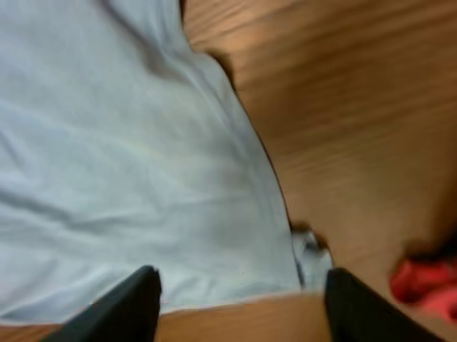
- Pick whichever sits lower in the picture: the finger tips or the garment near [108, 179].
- The finger tips.
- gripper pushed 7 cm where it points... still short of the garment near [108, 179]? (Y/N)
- Y.
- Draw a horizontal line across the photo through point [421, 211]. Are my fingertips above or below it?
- Below.
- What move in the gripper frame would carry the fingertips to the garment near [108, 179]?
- Left by 0.090 m, down by 0.020 m and forward by 0.113 m.
